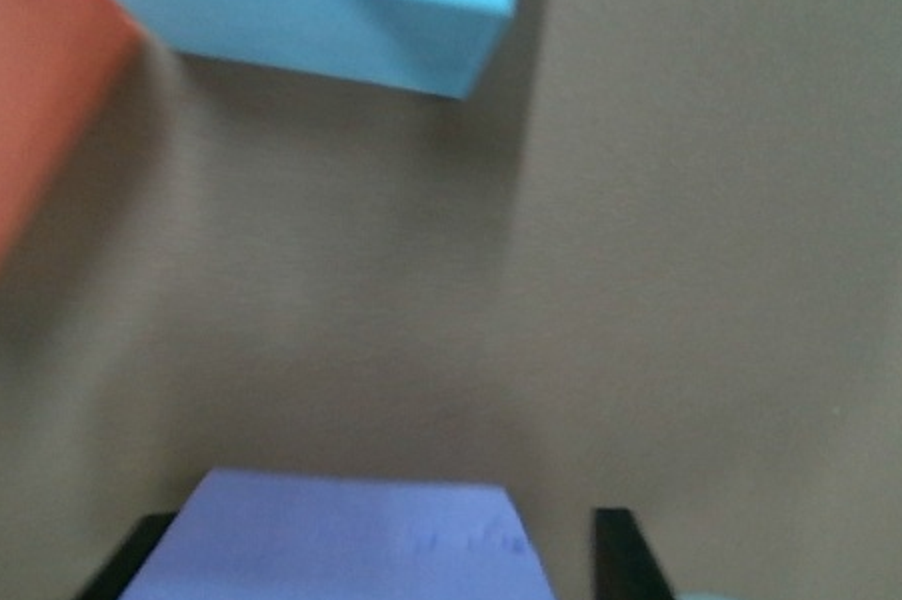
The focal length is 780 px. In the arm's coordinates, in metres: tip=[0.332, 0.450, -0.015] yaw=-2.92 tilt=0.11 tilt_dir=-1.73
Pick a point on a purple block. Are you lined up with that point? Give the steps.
Purple block: pixel (339, 577)
Going straight down, the gripper lands at: (389, 531)
Offset right in the image ≈ -0.006 m
Offset up in the image ≈ 0.015 m (measured parallel to the ground, though from here the point appears below the landing spot)
Image right, in the arm's axes = (cos(yaw), sin(yaw)) = (cos(-2.92), sin(-2.92)) = (-0.976, -0.220)
Image up, in the arm's axes = (-sin(yaw), cos(yaw)) = (0.220, -0.976)
Move = offset right × image right + offset up × image up = -0.006 × (-0.976, -0.220) + 0.015 × (0.220, -0.976) = (0.009, -0.013) m
Target = tip + move = (0.332, 0.450) + (0.009, -0.013) = (0.341, 0.437) m
Distance to move = √(0.009² + (-0.013)²) = 0.016 m
Lined up (within 0.02 m)? 0.016 < 0.02, so yes
